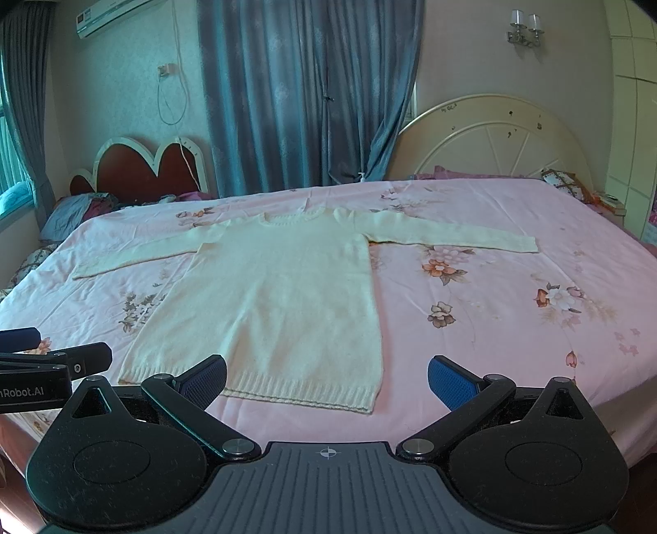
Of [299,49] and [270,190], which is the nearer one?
[299,49]

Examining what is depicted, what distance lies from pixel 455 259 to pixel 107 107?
104.69 inches

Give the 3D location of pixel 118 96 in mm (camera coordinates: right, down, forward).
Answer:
(-1627, -1461, 1617)

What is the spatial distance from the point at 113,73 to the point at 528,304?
2.816 meters

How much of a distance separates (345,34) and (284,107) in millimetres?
639

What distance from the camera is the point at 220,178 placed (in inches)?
76.97

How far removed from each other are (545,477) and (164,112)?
245.9 centimetres

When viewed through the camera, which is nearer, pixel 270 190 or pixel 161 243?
pixel 161 243

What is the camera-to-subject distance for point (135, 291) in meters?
0.544

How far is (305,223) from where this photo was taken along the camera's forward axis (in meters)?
0.731

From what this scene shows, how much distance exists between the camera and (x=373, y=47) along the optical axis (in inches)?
58.47

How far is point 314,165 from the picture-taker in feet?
6.237

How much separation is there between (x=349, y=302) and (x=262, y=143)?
172.8cm

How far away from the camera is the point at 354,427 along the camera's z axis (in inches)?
11.48

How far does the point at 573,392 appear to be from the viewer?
0.214 ft

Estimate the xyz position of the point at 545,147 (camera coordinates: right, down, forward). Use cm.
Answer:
(166.4, -105.0, 173.9)

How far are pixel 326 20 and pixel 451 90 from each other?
934mm

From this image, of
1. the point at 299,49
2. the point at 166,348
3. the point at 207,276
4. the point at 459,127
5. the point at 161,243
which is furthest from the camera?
the point at 459,127

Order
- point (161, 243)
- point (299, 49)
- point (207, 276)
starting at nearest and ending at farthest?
point (207, 276) < point (161, 243) < point (299, 49)

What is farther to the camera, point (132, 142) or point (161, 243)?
point (132, 142)

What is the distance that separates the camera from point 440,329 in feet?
1.311

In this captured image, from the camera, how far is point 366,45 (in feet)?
4.860

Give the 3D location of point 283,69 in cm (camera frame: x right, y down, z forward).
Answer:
(-28.1, -135.2, 156.9)
